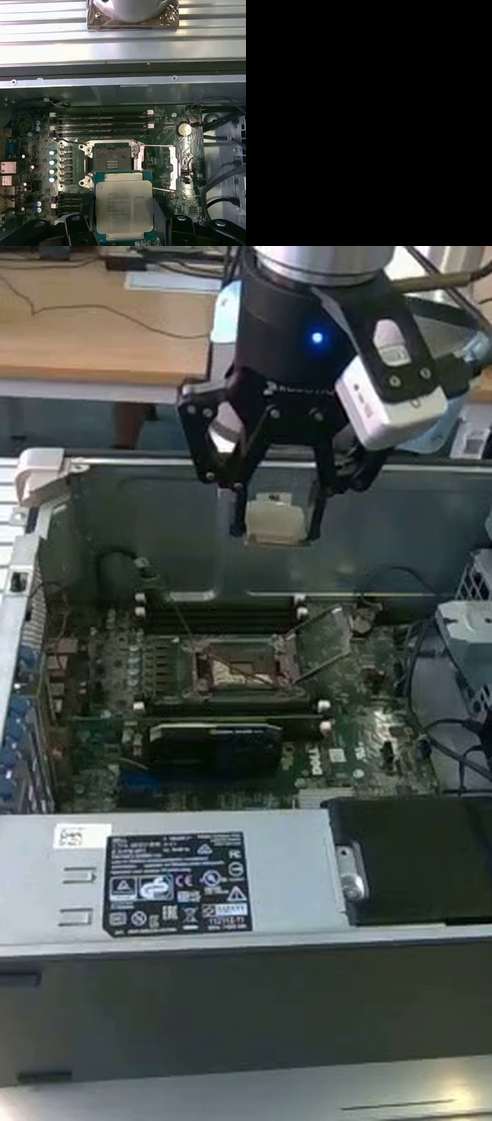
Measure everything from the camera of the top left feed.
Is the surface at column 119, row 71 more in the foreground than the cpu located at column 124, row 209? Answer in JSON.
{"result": false}
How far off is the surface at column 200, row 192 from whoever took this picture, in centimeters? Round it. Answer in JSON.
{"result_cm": 32}
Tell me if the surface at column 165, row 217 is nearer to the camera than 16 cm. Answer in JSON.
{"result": true}
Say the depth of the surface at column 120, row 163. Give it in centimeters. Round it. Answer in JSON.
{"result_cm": 31}
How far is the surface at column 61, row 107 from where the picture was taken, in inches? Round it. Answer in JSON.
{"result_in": 12}
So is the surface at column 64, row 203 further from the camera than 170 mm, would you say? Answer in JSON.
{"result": true}
